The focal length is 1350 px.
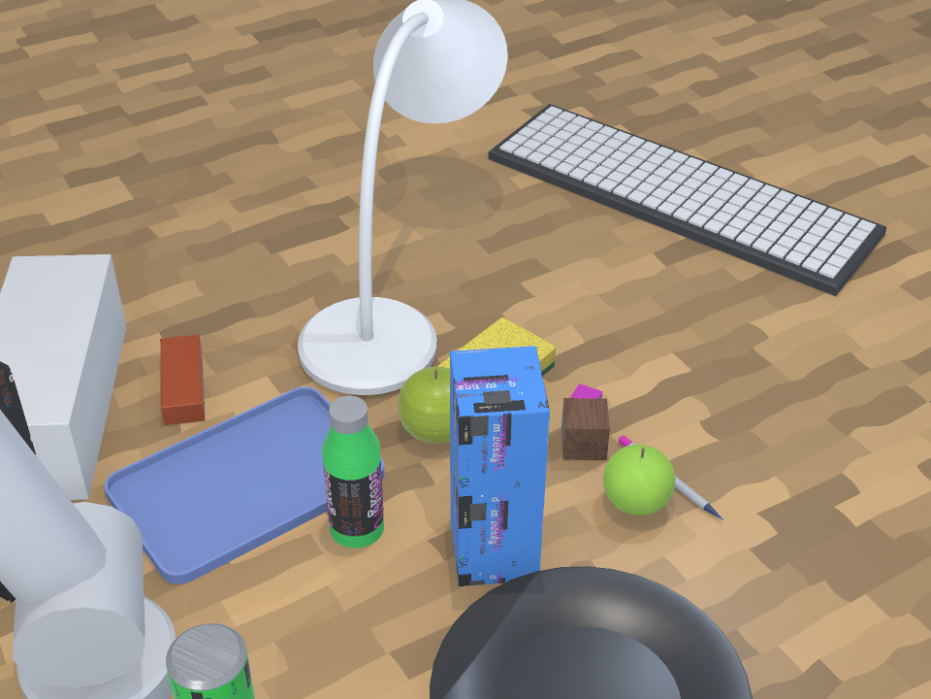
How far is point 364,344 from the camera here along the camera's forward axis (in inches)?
51.10

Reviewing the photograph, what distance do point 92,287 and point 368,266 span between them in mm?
255

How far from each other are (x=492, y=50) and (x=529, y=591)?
0.555 meters

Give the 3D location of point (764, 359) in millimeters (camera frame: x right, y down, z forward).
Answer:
(291, 10, 1311)

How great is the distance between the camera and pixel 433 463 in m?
1.204

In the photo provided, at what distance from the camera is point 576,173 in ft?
4.991

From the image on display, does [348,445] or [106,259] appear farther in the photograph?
[106,259]

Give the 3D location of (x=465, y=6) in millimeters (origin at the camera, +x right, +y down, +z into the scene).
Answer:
(0, -342, 1342)

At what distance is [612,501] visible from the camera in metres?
1.144

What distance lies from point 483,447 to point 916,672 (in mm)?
382

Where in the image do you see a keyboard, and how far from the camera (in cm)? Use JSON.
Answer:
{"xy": [692, 197], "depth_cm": 148.6}

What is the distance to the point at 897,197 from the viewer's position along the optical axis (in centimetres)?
151.8

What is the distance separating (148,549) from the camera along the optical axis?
43.84 inches

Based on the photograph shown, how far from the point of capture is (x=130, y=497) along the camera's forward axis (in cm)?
116.8

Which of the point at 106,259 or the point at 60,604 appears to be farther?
the point at 106,259

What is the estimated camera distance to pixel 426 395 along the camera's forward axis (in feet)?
3.879

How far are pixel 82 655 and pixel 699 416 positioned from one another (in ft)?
1.958

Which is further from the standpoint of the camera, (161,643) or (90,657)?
(161,643)
